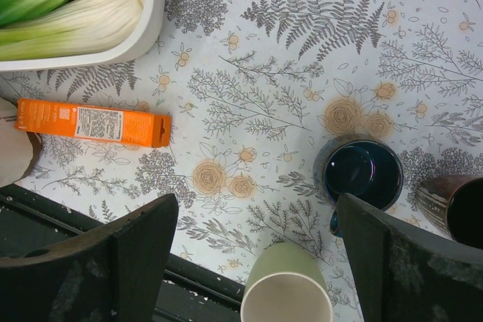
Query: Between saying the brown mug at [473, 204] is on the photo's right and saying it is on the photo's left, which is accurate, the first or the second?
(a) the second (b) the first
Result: b
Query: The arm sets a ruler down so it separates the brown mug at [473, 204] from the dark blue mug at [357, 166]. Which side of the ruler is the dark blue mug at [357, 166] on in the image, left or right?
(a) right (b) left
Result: b
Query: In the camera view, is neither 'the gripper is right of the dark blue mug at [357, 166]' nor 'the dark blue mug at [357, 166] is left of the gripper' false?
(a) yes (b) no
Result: b
